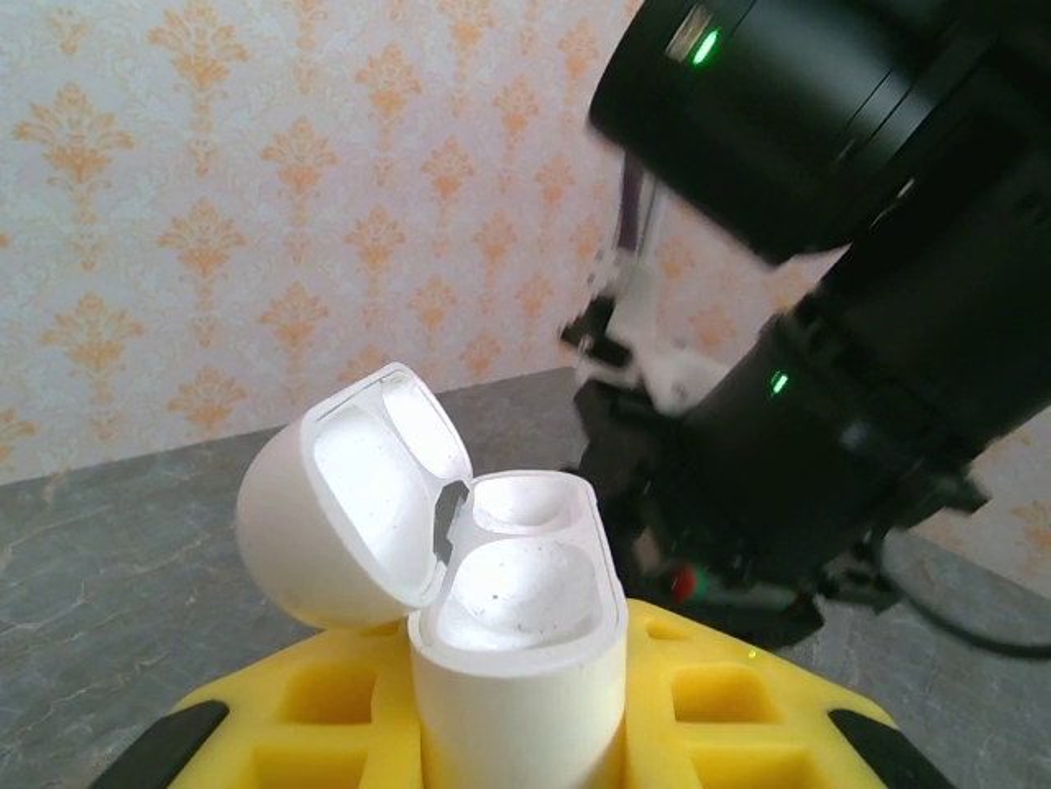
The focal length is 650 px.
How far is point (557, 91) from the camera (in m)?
0.630
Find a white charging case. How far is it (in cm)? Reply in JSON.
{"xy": [523, 691], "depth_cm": 5.3}
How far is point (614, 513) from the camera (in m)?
0.168
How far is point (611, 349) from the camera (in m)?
0.232
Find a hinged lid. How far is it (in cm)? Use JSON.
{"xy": [337, 502], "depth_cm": 5.4}
